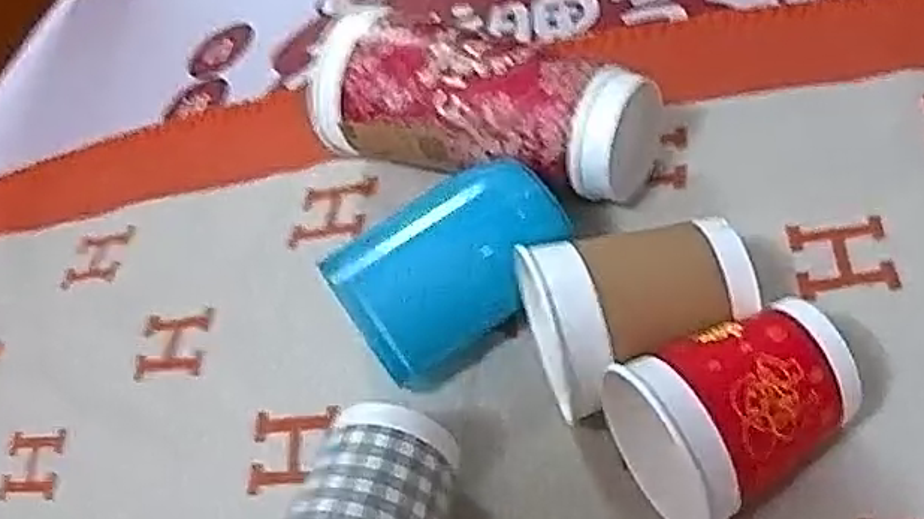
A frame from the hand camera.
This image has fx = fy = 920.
- Sweeping a sheet leftward across the whole view, which ends up covered last: the tall red floral cup seen at (395, 88) or the red paper cup seen at (710, 421)?
- the tall red floral cup
- If image x increased to the left instead, would the x of the tall red floral cup seen at (395, 88) minus the x of the red paper cup seen at (710, 421) be positive or negative?
- positive
- If the camera may only move in a straight line, which of the tall red floral cup seen at (395, 88) or the red paper cup seen at (710, 421) is the shorter trip to bump?
- the red paper cup
